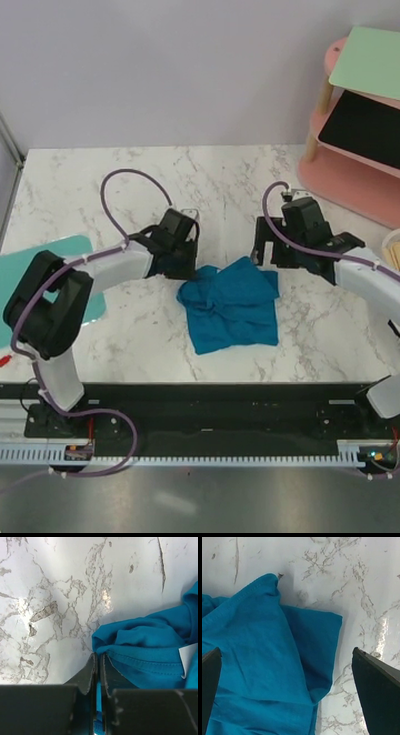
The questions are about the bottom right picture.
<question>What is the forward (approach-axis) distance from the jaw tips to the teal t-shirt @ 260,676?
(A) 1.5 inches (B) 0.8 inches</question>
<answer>B</answer>
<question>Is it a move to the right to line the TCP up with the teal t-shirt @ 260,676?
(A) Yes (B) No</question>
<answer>B</answer>
